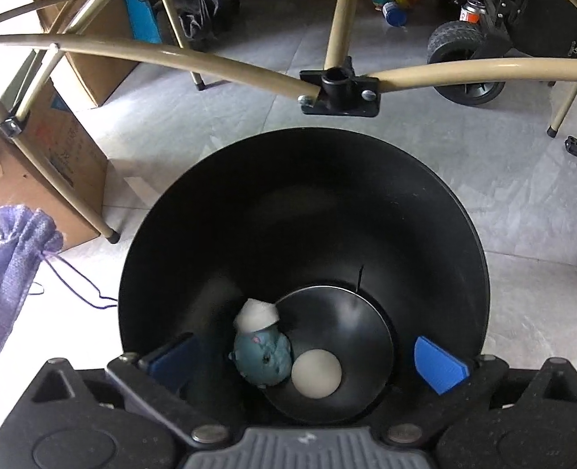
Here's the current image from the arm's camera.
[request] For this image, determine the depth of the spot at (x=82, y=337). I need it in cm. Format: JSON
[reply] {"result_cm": 47.6}
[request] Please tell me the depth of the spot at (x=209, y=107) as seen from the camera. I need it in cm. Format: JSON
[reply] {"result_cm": 70.0}
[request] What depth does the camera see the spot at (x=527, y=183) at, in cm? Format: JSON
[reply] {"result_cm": 49.0}
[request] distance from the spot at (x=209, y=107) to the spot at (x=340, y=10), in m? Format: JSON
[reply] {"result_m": 0.556}
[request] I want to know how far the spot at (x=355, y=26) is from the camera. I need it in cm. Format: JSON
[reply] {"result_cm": 81.7}
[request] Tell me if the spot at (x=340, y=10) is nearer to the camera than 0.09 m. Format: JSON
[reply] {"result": false}
